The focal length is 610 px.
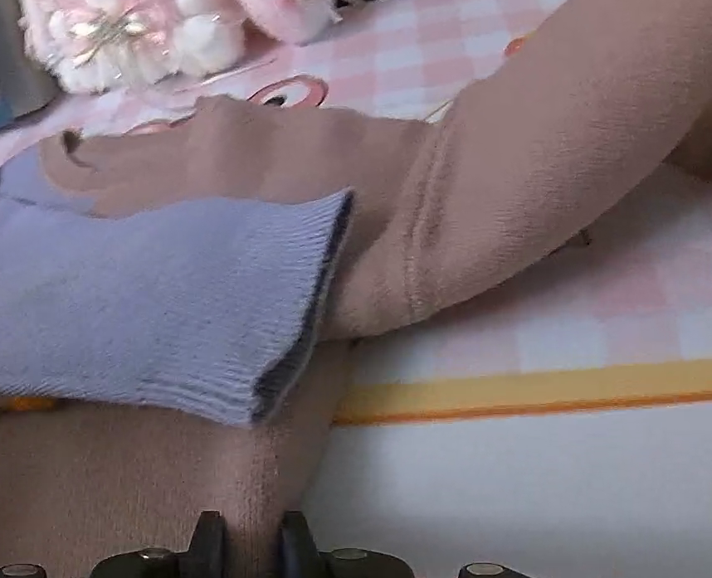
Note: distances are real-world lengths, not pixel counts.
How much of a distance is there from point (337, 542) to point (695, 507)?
0.320ft

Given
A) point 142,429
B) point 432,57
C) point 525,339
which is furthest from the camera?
point 432,57

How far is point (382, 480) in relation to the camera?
165 mm

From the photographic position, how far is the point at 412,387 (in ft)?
0.60

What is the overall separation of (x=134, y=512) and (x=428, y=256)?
0.359ft

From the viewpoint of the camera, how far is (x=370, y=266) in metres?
0.18

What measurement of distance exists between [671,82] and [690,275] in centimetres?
6.4

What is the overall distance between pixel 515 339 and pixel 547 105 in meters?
0.07

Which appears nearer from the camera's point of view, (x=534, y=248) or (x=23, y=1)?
(x=534, y=248)

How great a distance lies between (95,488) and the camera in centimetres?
15.2

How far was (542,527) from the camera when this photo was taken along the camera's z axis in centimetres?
14.5

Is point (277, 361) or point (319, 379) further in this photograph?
point (319, 379)

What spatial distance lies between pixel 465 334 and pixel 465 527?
6.2 centimetres

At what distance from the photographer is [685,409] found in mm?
156

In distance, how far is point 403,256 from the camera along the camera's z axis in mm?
184

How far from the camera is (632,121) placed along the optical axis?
0.16m

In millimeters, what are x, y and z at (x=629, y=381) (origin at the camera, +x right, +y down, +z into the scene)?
(80, 24, 166)

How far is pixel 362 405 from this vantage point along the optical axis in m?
0.18

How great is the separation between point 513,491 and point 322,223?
92 millimetres

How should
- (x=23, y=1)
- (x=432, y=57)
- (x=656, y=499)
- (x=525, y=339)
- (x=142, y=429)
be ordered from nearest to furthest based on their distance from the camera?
(x=656, y=499)
(x=142, y=429)
(x=525, y=339)
(x=432, y=57)
(x=23, y=1)

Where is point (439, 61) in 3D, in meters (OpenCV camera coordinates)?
(0.047, -0.120, 0.312)

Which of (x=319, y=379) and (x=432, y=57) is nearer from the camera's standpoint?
(x=319, y=379)

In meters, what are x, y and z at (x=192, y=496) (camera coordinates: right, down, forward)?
(-0.040, 0.051, 0.143)
